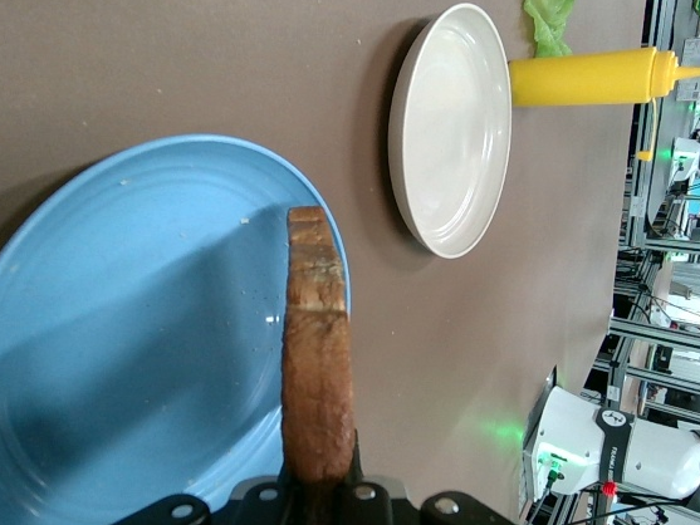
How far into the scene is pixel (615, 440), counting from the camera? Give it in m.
0.817 meters
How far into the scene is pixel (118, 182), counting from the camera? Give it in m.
0.197 meters
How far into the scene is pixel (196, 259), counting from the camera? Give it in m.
0.237 meters
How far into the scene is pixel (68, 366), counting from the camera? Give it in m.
0.194 meters
